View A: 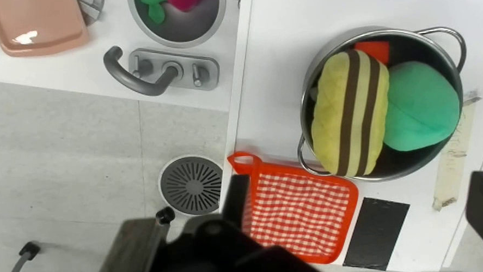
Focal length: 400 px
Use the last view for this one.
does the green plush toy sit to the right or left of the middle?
right
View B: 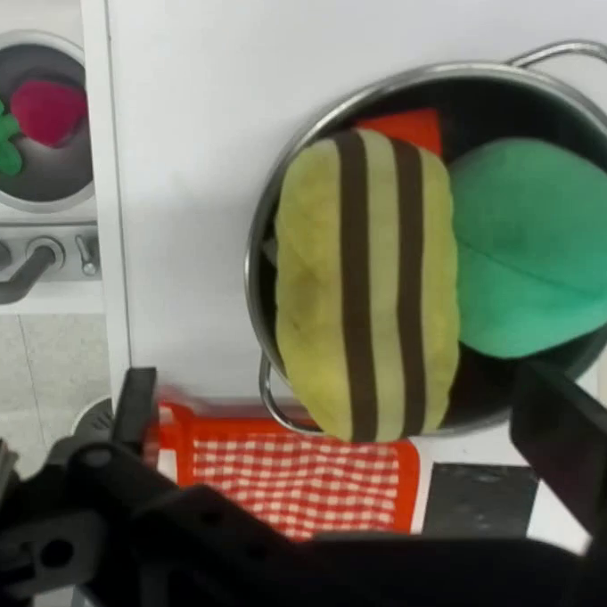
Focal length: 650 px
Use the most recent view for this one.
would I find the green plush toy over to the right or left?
right
